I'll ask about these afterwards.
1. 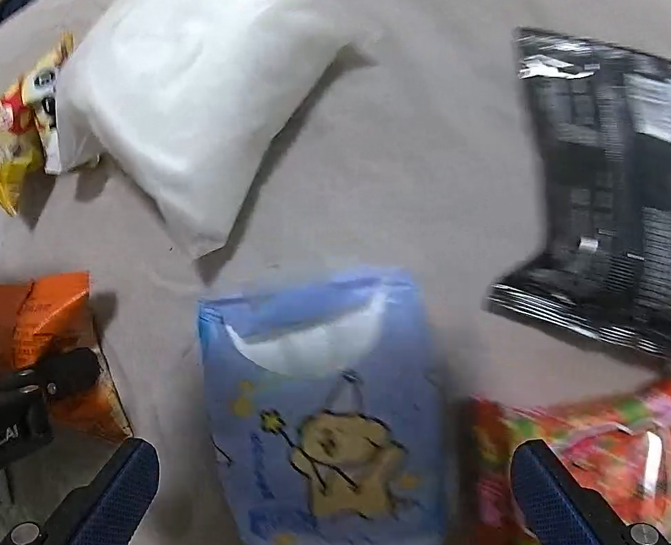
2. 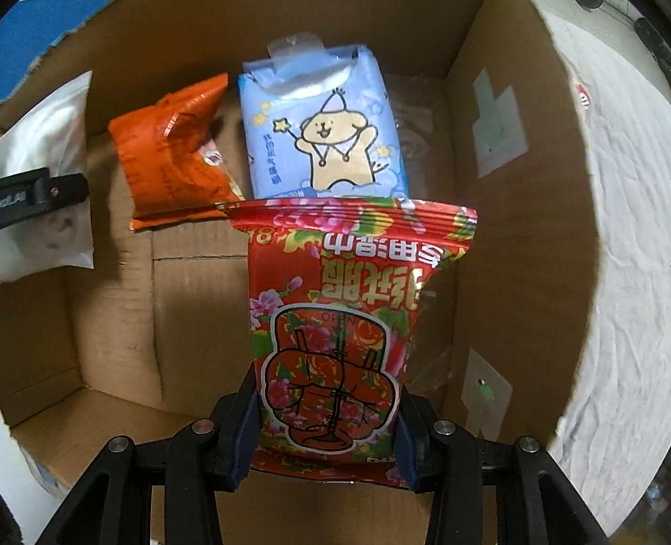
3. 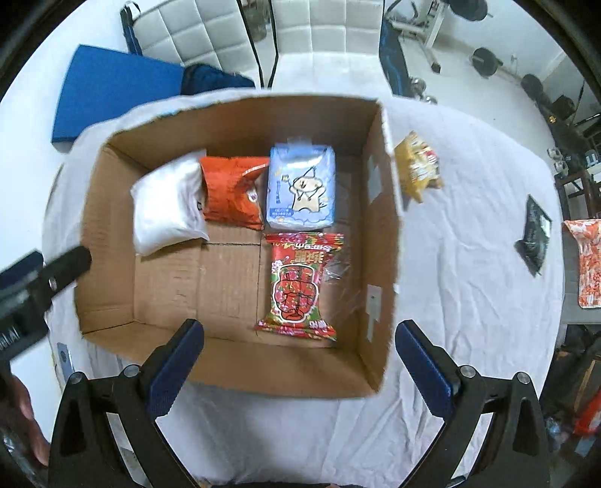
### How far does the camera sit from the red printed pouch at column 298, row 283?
0.228 m.

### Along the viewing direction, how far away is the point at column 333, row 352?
0.241 m.

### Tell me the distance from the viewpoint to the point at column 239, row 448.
0.243 m.

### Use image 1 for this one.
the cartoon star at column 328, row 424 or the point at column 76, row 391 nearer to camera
The cartoon star at column 328, row 424.

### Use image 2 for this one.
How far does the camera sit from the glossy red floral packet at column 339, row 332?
0.083 m.

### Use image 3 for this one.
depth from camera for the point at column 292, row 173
0.227 m.

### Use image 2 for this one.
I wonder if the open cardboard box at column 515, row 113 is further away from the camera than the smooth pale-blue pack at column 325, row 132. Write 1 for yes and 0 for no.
0

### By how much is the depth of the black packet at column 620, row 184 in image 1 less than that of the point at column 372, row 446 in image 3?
0.118 m.

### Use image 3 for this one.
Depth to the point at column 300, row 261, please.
0.230 m.

